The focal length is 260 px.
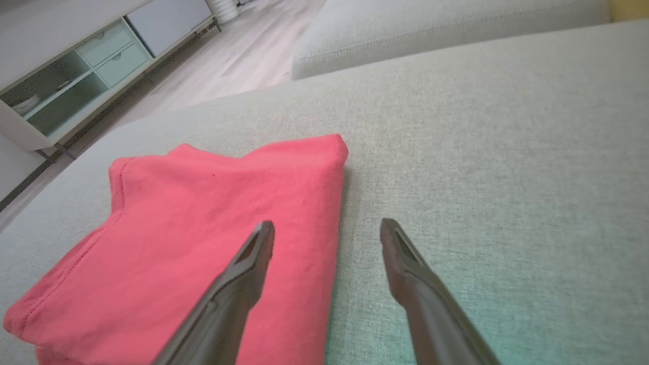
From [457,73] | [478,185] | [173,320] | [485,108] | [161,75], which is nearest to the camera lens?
[173,320]

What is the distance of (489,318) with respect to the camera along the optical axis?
0.359 feet

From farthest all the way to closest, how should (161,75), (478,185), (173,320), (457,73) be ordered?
1. (161,75)
2. (457,73)
3. (478,185)
4. (173,320)

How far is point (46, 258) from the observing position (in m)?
0.262

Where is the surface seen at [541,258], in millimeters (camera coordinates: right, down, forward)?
(102, 36, 118)

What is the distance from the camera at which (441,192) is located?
15.8 cm

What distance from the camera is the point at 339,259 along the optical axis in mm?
150

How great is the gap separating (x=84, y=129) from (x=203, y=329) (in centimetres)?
252.4

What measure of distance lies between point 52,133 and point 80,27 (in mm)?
924

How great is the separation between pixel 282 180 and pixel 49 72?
226.7cm

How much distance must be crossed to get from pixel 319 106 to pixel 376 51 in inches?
11.09

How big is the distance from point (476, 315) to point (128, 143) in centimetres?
49.4

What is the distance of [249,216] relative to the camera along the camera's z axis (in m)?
0.153

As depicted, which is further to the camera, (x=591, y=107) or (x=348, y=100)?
(x=348, y=100)

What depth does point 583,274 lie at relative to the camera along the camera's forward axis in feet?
0.358

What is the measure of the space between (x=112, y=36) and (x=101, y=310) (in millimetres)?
2420

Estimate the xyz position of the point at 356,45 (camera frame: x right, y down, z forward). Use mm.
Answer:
(59, -251, 503)

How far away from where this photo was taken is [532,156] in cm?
15.7

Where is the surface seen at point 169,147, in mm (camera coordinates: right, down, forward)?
(-197, -44, 333)

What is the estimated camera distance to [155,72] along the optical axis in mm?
2513

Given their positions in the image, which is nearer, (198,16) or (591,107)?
(591,107)

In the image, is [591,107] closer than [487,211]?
No

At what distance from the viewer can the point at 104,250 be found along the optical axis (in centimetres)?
18.1
